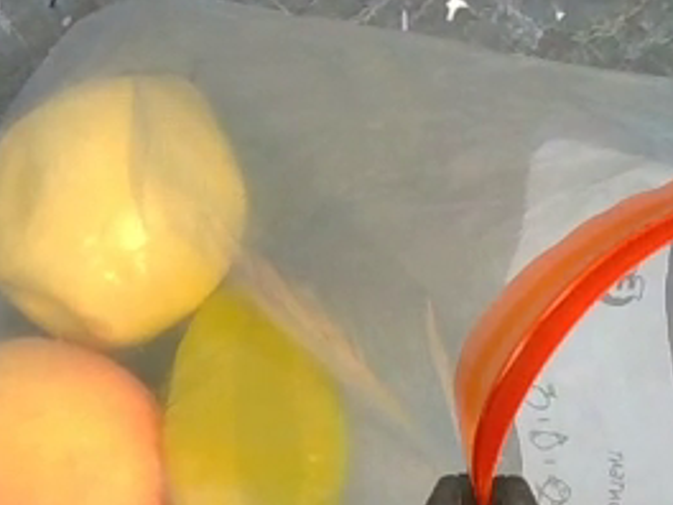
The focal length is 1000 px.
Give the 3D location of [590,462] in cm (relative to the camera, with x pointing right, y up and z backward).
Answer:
(10.2, -8.5, -38.8)

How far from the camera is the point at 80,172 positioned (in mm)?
290

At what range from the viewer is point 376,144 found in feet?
1.25

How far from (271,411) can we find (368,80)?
0.486 ft

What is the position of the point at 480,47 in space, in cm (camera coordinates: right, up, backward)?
(5.8, 8.1, -40.1)

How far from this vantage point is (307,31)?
0.38 meters

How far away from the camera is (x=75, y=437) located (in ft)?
0.92

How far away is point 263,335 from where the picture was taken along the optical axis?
0.995 ft

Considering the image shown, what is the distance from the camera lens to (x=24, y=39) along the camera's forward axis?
0.36m

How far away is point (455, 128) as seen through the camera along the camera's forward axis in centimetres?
39.0

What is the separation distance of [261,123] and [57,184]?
0.10 m

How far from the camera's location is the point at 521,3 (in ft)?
1.34

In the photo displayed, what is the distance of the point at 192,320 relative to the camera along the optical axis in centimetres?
30.1

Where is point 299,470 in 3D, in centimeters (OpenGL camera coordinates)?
(-1.1, -6.3, -29.0)

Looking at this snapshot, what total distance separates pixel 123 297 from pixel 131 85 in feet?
0.20
